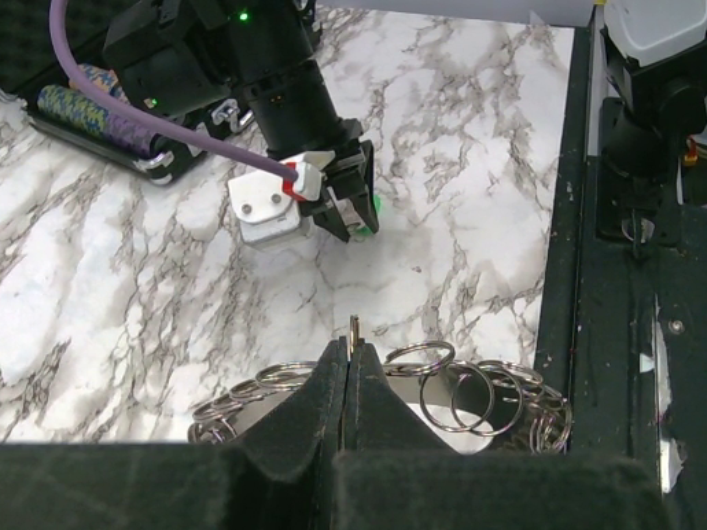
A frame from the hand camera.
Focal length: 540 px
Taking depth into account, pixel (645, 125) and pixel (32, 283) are 557 mm apart.
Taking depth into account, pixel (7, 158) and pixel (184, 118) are 209 mm apart.
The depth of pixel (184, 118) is 581 mm.
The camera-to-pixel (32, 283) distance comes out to 498 mm.
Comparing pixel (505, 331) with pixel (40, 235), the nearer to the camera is pixel (505, 331).
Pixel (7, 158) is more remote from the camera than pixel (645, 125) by 166 mm.
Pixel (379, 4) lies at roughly 781 mm from the camera.
